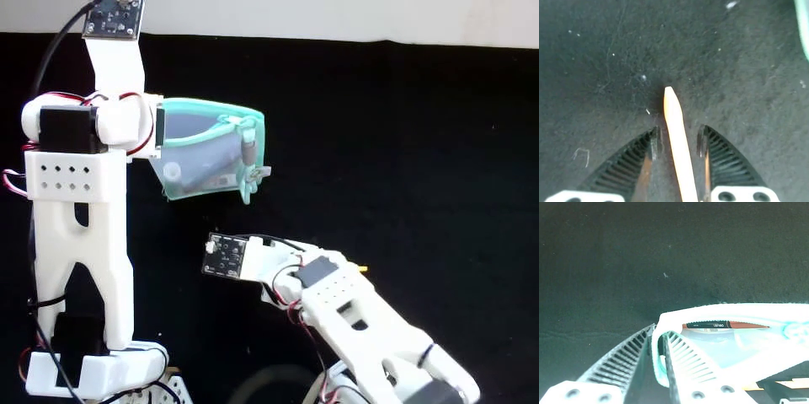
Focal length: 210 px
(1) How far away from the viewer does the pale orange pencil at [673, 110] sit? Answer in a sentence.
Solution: The camera sees the pale orange pencil at [673, 110] at a depth of 0.136 meters.
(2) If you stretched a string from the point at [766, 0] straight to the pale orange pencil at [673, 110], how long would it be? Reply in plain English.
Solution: Straight-line distance, the point at [766, 0] to the pale orange pencil at [673, 110]: 0.102 meters.
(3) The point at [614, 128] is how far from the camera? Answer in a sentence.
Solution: Looking through the camera, the point at [614, 128] is about 0.136 meters away.
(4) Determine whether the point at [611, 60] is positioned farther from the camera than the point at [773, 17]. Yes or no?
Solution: No.
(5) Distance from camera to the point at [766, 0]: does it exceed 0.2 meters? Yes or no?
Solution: No.
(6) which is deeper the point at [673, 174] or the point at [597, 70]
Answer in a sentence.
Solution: As for the point at [673, 174] and the point at [597, 70], the farther away is the point at [673, 174].
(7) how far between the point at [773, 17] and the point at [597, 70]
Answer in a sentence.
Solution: Between the point at [773, 17] and the point at [597, 70], the distance is 0.128 meters.
